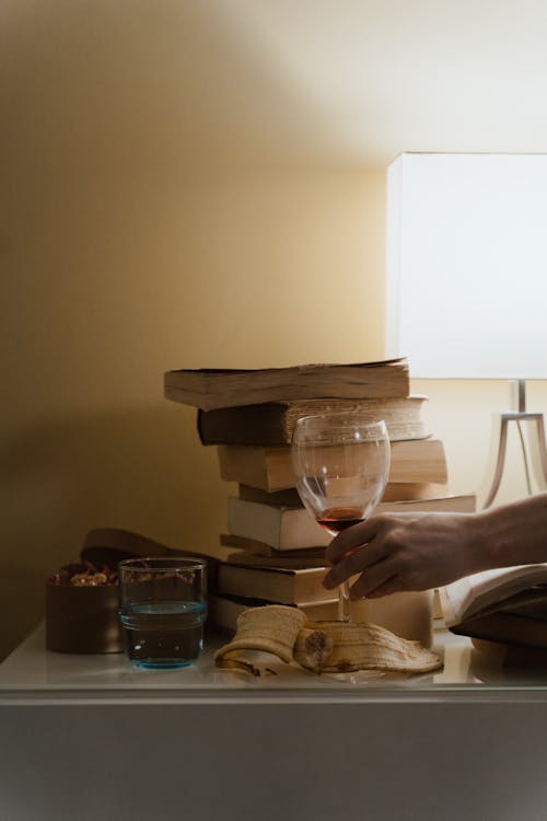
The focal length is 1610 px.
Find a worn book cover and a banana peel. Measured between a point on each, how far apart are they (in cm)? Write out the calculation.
Worn book cover: pixel (287, 383), depth ≈ 144.1 cm
Banana peel: pixel (322, 644), depth ≈ 131.0 cm
Offset across the image ≈ 21.5 cm
Depth offset = 144.1 - 131.0 = 13.1 cm
Total distance = √(offset across the image² + depth offset²) = √(21.5² + 13.1²) = 25.2 cm
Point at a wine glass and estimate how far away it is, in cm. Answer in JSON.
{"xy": [339, 473], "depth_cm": 132.6}
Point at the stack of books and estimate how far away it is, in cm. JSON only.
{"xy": [268, 477], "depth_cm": 143.1}
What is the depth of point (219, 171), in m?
1.734
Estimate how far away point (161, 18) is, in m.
1.707
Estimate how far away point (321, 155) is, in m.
1.745
